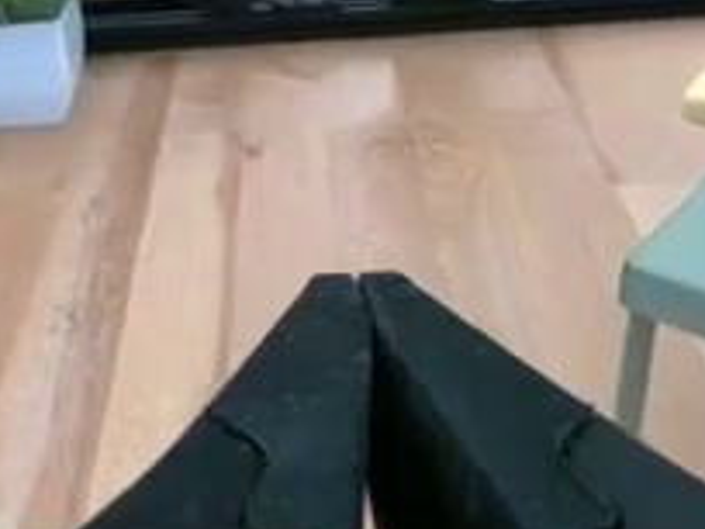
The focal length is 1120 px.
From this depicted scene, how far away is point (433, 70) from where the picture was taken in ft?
2.30

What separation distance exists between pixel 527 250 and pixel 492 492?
470 millimetres

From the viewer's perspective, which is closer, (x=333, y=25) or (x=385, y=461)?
(x=385, y=461)

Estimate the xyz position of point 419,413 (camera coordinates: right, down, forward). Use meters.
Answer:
(0.004, 0.010, 0.081)

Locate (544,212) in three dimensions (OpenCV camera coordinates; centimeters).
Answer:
(9.2, -2.7, 55.7)

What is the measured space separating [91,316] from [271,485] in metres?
0.44

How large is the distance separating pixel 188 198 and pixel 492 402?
51.2cm

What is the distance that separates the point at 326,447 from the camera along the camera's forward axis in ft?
0.23

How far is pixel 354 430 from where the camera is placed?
0.246ft

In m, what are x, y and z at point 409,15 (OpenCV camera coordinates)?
(0.037, -0.166, 0.739)

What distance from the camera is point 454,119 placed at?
645 millimetres

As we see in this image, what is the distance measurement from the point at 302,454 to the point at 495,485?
0.46 inches

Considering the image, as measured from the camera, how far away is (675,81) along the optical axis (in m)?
0.68

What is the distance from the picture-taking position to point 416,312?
9.7 centimetres

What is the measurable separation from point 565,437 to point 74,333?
1.423 ft

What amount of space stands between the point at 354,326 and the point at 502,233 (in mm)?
456

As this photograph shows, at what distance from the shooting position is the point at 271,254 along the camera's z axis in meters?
0.53

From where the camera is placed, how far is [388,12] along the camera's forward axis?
739 millimetres

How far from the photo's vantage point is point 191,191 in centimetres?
58.7
